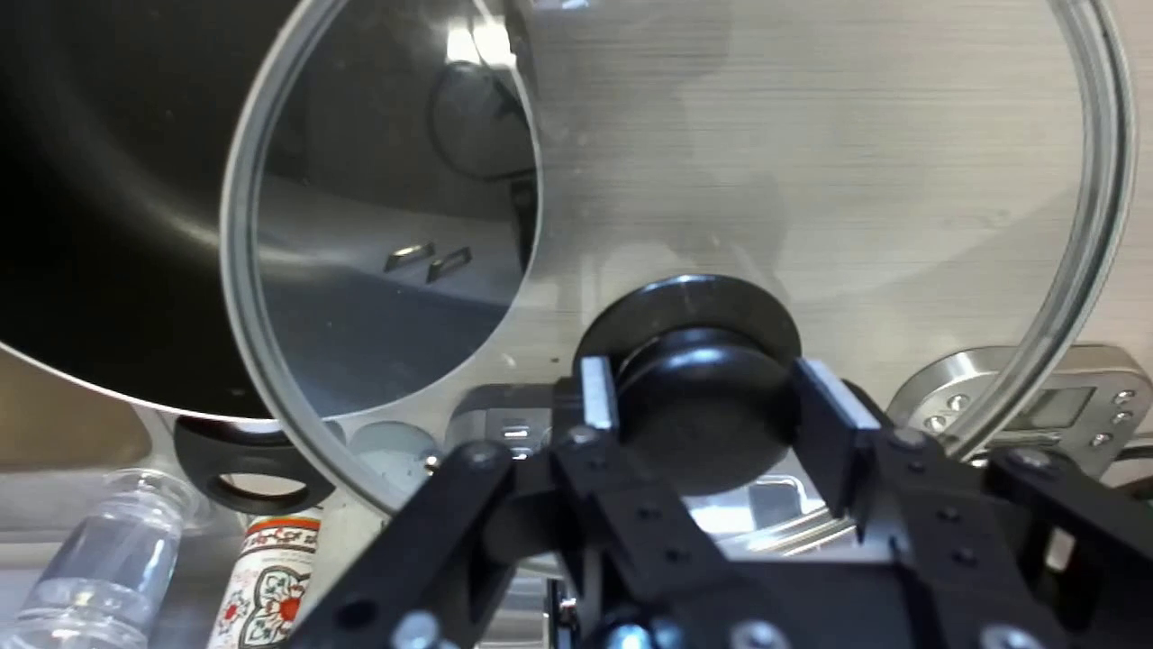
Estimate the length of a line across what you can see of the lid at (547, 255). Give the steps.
Actual span ≈ 23.8 cm
Edge pixels: (223, 255), (1111, 255)
Span in pixels = 1111 - 223 = 888 px
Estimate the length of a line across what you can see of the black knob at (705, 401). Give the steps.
Actual span ≈ 4.2 cm
Edge pixels: (698, 327), (715, 492)
Span in pixels = √((715 - 698)² + (492 - 327)²) = 166 px
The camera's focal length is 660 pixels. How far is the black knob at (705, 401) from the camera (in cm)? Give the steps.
Depth = focal length · actual span / span in pixels = 660 · 4.2 / 166 = 16.7 cm
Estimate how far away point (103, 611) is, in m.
0.435
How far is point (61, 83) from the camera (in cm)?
29.3
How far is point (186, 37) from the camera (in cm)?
28.7
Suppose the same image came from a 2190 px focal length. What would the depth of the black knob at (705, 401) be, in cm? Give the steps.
Depth = focal length · actual span / span in pixels = 2190 · 4.2 / 166 = 55.4 cm
